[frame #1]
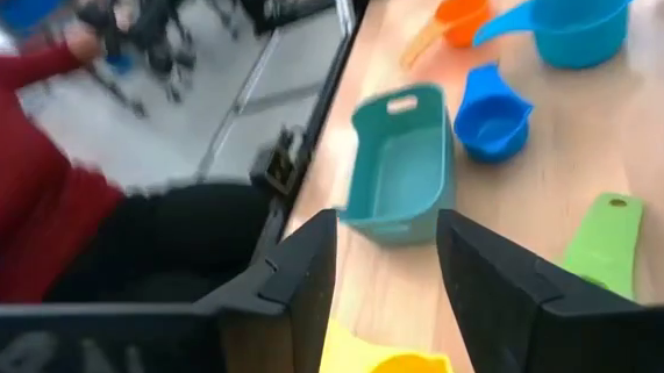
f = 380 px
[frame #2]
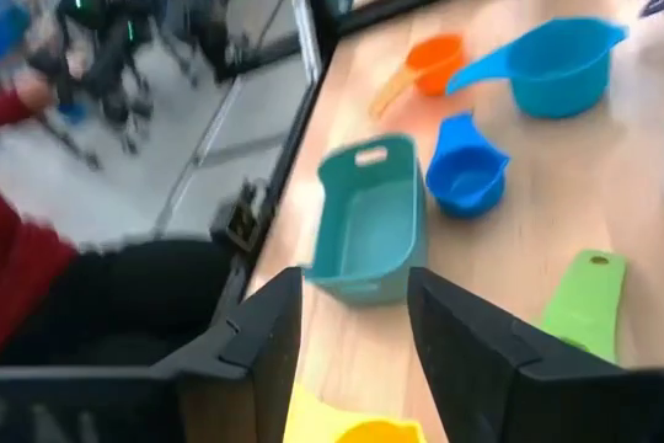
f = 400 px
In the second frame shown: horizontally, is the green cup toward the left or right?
right
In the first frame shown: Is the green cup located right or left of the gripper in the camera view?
right
